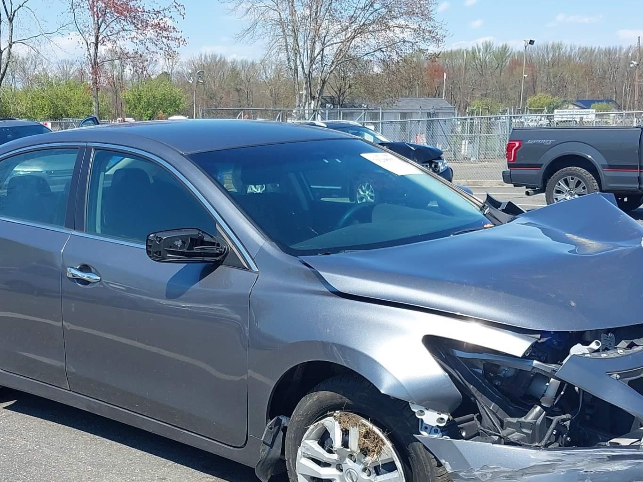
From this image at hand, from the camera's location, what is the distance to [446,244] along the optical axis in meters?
4.40

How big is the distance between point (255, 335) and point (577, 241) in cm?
152

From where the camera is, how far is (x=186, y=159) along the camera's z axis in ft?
15.6

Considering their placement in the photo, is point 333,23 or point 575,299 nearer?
point 575,299

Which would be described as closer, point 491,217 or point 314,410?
point 314,410

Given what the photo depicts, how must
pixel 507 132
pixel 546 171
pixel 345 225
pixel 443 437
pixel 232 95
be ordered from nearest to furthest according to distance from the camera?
pixel 443 437 < pixel 345 225 < pixel 546 171 < pixel 507 132 < pixel 232 95

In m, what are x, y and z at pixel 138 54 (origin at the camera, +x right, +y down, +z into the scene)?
(-5.83, -5.92, 30.85)

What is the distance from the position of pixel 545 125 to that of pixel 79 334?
1314 centimetres

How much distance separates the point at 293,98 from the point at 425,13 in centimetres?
1219

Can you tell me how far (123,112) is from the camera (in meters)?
41.1

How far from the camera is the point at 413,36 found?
38480 mm

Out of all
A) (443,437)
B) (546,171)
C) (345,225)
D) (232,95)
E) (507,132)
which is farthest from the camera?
(232,95)

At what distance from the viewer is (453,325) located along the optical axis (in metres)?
3.62

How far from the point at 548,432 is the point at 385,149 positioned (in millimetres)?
2453

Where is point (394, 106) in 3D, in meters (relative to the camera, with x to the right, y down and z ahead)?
(3.96, -7.34, 54.06)

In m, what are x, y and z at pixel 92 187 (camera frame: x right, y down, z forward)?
(-1.22, -0.28, 5.11)

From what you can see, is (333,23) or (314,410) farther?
(333,23)

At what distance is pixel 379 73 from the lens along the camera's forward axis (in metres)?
40.1

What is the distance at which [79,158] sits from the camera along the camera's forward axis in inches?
206

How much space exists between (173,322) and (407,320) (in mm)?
1279

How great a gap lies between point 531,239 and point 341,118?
3328 cm

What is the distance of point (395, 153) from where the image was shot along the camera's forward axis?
5584 mm

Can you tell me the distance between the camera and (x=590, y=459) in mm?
3253
